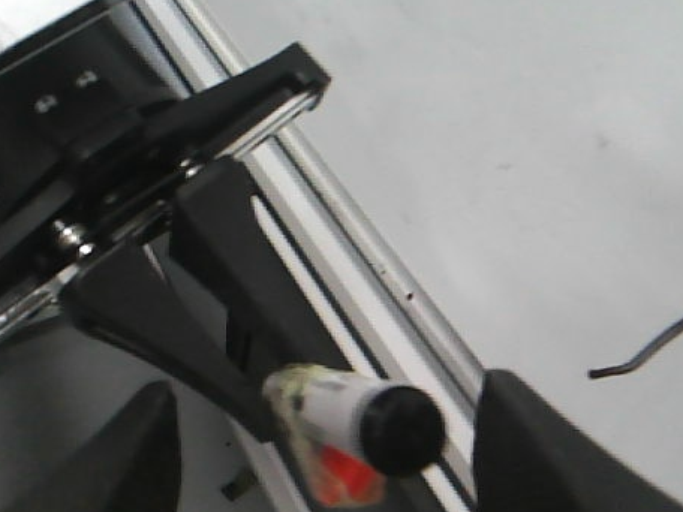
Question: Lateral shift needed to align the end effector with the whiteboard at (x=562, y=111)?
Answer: right: 74 mm

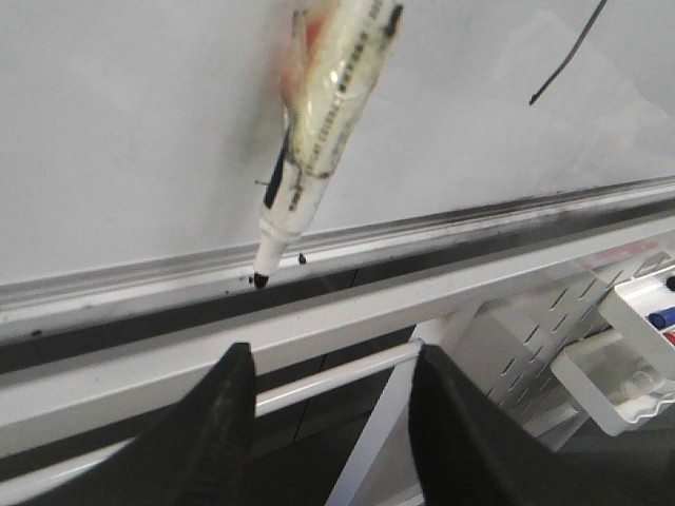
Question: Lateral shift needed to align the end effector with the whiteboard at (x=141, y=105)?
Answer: left: 45 mm

